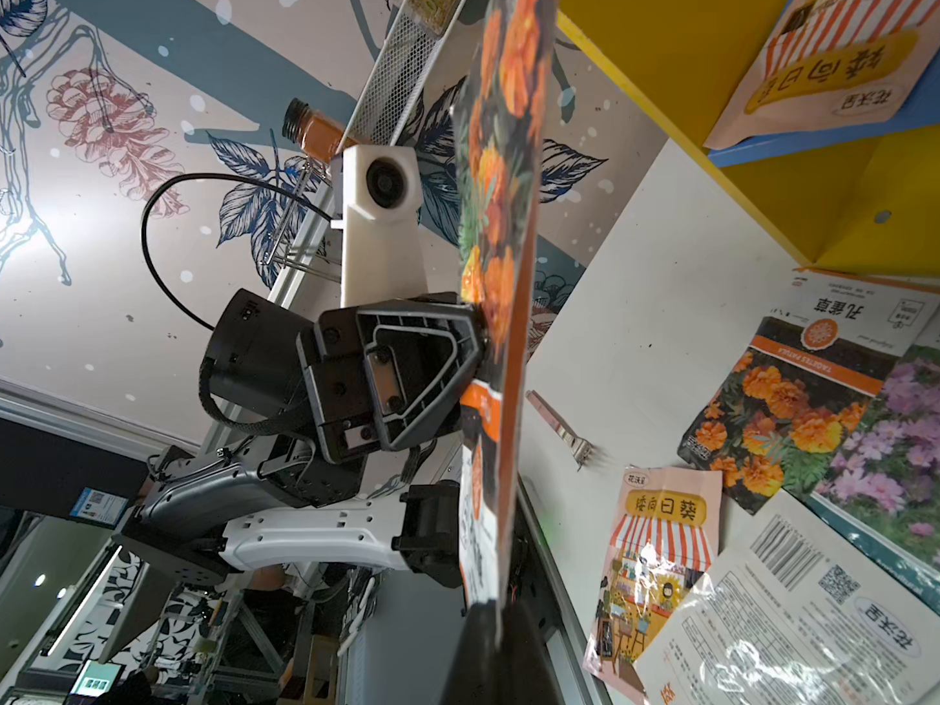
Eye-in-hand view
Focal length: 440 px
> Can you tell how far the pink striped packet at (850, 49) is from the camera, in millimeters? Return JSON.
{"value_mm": 217}
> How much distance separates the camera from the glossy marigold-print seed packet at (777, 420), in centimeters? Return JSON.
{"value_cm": 32.3}
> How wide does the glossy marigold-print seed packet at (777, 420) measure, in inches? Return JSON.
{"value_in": 3.8}
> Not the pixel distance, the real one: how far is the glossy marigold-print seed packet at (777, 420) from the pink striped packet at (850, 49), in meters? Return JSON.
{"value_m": 0.215}
